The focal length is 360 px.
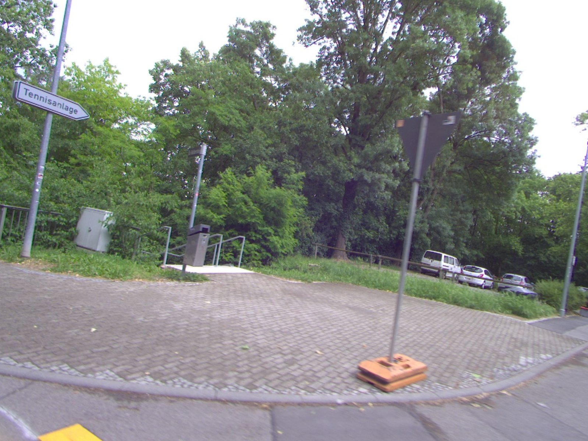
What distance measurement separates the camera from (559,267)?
54.3 meters

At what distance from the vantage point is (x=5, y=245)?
8657 mm

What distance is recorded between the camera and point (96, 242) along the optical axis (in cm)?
924

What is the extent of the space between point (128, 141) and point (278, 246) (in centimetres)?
874

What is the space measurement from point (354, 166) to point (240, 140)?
714cm

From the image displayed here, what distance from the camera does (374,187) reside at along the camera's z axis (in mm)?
21411

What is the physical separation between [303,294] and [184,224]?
38.9 feet

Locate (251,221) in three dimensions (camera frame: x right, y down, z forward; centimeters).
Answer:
(-174, 3, 1504)

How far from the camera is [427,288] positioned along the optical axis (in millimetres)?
12000

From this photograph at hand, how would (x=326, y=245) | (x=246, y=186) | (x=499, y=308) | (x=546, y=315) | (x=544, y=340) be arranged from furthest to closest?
1. (x=326, y=245)
2. (x=246, y=186)
3. (x=546, y=315)
4. (x=499, y=308)
5. (x=544, y=340)

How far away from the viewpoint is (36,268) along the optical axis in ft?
23.1

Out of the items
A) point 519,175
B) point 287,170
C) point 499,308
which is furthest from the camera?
point 519,175

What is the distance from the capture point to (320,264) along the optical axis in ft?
51.9

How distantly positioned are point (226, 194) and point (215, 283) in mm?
8181

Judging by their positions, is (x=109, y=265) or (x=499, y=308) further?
(x=499, y=308)

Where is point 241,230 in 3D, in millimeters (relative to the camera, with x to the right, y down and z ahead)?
(-2471, 440, 17294)

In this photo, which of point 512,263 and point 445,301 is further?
point 512,263

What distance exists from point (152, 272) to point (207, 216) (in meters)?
7.51

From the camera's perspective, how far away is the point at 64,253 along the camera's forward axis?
950cm

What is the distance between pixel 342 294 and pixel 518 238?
182 ft

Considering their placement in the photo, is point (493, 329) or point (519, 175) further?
point (519, 175)

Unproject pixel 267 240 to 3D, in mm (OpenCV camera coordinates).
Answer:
(-1151, 829, 15982)

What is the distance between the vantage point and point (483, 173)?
33704 mm
